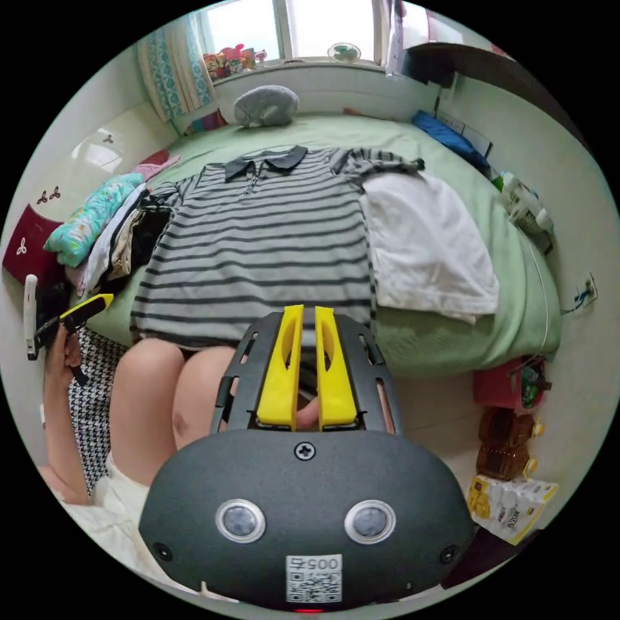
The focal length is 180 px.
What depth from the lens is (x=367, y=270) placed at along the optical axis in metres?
0.270

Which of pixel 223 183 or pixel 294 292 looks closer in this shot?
pixel 294 292

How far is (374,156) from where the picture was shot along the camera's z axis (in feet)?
1.241

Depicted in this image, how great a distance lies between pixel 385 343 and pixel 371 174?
1.181ft

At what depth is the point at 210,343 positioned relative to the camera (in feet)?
0.926

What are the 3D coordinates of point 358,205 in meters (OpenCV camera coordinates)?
(0.092, -0.210, 0.311)

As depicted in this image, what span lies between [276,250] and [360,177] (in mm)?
250

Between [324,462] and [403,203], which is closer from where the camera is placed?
[324,462]

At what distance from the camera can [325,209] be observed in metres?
0.342

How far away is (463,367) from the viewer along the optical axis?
0.288m

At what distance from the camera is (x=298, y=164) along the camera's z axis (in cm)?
44.1

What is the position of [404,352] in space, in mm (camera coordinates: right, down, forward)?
(157, 68, 277)

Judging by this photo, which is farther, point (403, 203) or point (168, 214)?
point (168, 214)

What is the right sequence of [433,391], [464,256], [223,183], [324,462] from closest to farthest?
[324,462] < [464,256] < [223,183] < [433,391]

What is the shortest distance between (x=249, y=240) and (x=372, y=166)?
1.036 ft

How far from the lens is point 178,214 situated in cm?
37.0

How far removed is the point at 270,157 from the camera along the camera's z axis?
46.8cm

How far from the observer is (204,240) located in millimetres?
359

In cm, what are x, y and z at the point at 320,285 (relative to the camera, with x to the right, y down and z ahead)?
(1.3, -4.4, 28.6)

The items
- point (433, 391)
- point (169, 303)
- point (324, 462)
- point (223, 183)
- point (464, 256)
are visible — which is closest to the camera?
point (324, 462)

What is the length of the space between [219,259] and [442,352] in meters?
0.468

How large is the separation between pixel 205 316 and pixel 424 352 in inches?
15.76

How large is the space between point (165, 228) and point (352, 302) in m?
0.502
